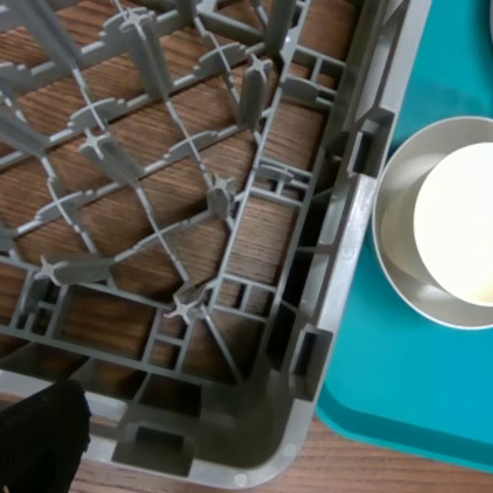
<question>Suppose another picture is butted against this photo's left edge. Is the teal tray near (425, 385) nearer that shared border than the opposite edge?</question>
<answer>No.</answer>
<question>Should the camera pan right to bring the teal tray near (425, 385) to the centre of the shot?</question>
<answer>Yes.</answer>
